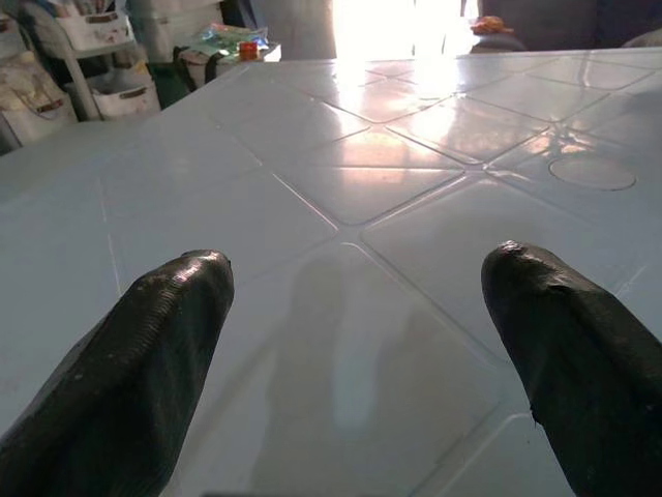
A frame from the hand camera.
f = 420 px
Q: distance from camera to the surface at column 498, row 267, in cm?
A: 9.7
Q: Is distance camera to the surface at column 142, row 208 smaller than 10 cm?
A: no
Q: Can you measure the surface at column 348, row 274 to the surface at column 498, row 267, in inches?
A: 3.5
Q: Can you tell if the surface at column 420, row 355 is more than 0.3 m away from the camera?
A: no
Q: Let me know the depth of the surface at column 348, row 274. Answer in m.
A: 0.179
